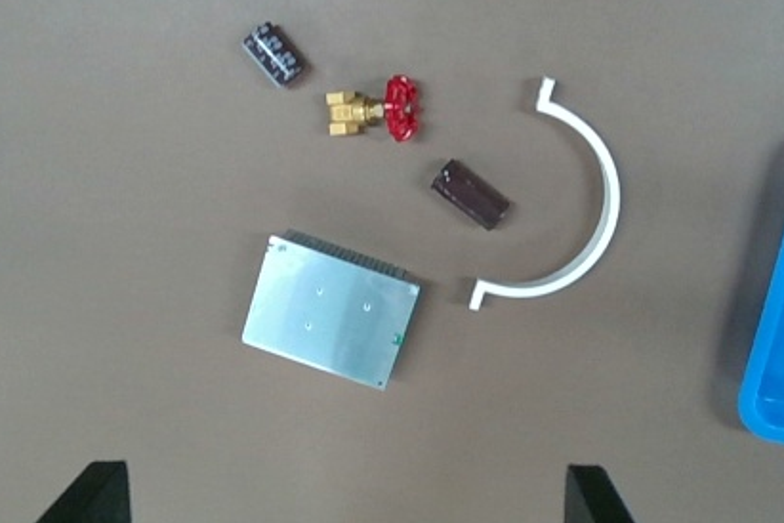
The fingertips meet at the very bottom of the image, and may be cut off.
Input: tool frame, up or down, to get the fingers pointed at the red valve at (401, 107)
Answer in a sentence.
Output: Move up.
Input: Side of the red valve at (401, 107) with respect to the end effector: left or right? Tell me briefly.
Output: From what I can see, right.
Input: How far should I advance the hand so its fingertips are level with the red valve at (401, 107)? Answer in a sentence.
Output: The red valve at (401, 107) is 42cm ahead.
